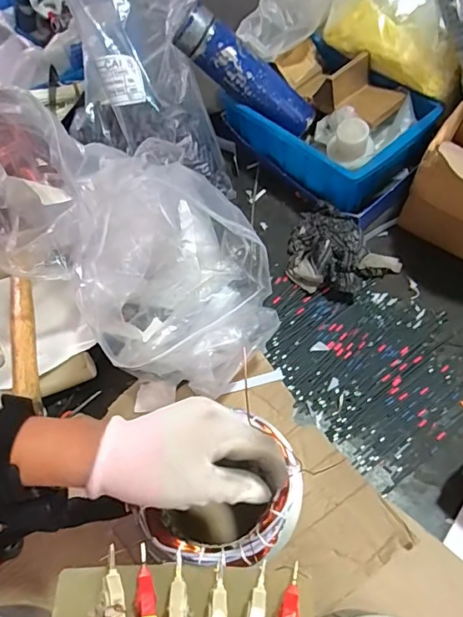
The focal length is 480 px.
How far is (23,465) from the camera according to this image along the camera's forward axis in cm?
32.3

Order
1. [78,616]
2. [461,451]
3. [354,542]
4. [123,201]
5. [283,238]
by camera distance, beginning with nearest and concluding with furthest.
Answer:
[78,616] < [123,201] < [354,542] < [461,451] < [283,238]

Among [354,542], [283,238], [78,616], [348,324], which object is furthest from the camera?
[283,238]

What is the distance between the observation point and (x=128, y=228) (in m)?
0.490

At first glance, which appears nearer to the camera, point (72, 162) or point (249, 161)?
point (72, 162)

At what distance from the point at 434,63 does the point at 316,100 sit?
6.73 inches

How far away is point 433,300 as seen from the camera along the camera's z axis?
0.684m

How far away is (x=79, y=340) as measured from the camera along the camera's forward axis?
64.4 centimetres

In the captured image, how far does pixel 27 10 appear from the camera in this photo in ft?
3.442

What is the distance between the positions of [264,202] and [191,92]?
0.195 m

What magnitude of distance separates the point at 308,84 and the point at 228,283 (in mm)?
430

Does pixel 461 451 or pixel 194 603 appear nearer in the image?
pixel 194 603

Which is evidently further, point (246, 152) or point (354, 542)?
point (246, 152)

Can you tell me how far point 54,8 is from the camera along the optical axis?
3.396 feet

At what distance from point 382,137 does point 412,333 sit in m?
0.316

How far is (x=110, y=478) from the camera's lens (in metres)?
0.325

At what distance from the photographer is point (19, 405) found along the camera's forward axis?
347mm

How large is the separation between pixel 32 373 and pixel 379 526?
1.439ft

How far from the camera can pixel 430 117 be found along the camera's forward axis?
0.711m

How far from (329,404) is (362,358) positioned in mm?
80

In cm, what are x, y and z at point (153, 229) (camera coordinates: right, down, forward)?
(-8.1, -8.2, 51.2)

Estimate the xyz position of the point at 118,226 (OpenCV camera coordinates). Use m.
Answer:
(-0.111, -0.080, 0.479)

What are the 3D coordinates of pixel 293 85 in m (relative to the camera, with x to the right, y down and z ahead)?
(0.101, -0.360, 0.804)
